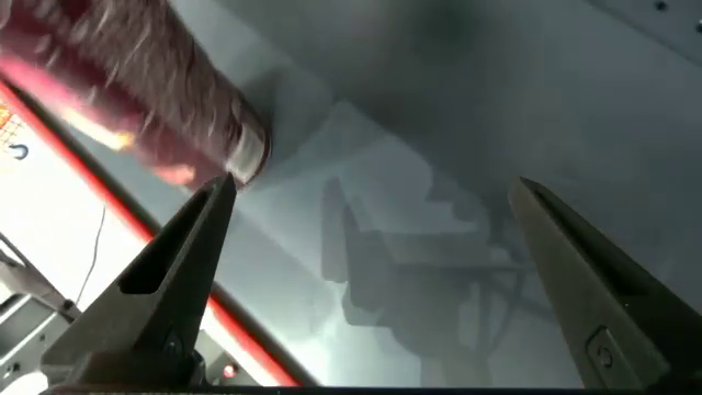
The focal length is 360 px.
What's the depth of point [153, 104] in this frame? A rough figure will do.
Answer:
The distance between the lens and point [153, 104] is 14 cm.
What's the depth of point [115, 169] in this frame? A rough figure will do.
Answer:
The distance between the lens and point [115, 169] is 24 cm.
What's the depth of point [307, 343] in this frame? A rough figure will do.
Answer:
The distance between the lens and point [307, 343] is 21 cm.
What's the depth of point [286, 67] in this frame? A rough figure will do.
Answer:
The distance between the lens and point [286, 67] is 26 cm.
